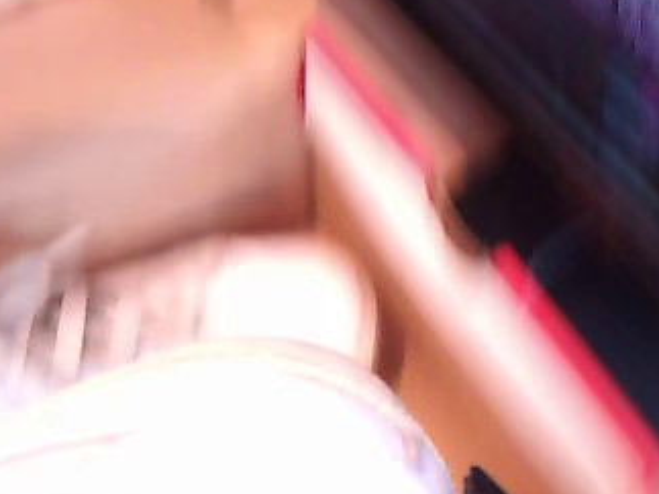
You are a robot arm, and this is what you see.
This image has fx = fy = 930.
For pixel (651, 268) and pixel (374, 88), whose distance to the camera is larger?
pixel (374, 88)
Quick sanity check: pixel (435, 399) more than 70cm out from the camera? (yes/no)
no
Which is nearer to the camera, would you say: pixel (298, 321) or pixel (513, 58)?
pixel (513, 58)
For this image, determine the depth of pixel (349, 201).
36.1cm
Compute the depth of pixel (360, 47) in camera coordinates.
36.2cm
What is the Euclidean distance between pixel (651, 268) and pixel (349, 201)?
12.0cm
